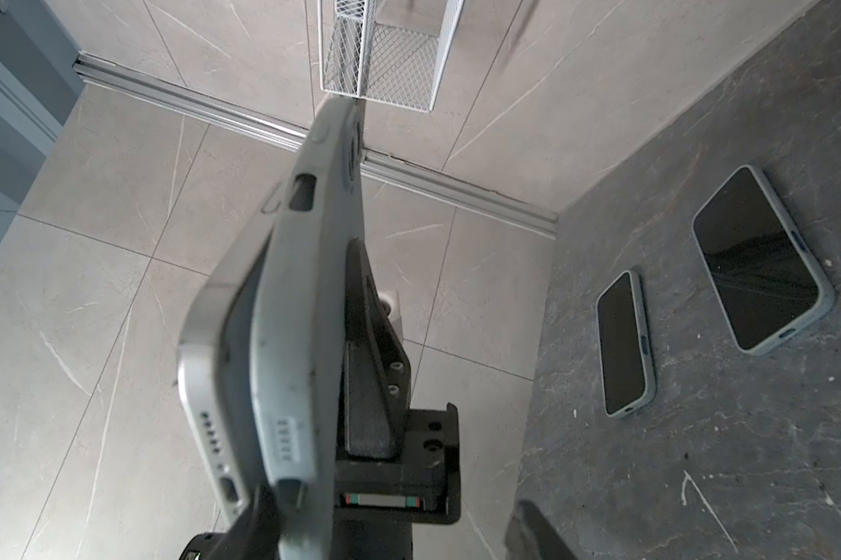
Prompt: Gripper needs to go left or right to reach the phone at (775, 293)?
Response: Right.

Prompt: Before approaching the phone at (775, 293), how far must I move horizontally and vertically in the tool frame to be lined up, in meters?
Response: 0.285m to the right, 0.083m down.

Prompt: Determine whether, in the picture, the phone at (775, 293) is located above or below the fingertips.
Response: Above.

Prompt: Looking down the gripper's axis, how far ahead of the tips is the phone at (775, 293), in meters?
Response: About 0.223m.

